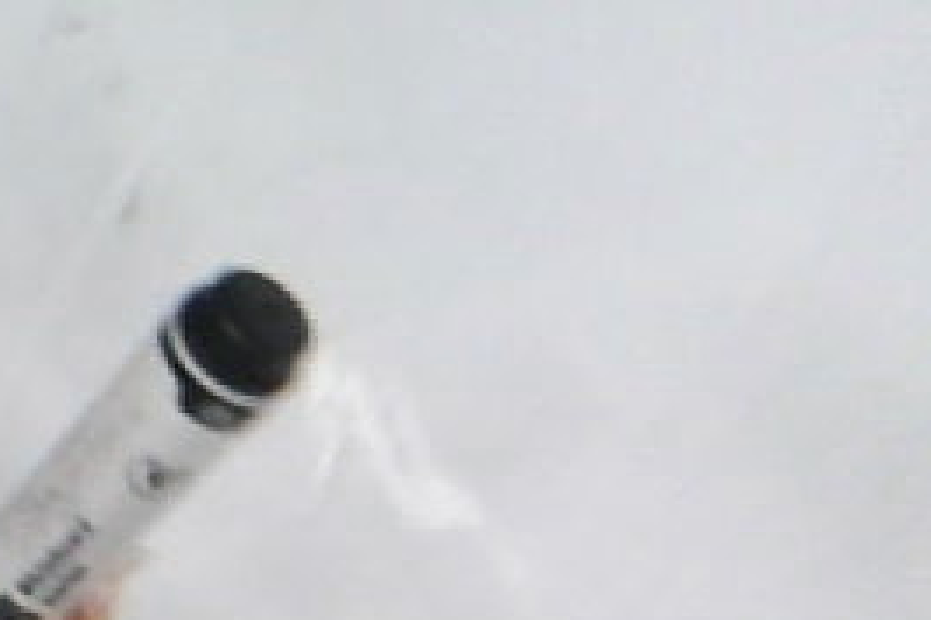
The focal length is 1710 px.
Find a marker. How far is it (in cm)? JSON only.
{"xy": [222, 352], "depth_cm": 17.1}
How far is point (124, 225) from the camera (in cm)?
34.0
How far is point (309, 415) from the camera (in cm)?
30.1
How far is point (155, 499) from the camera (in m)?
0.18
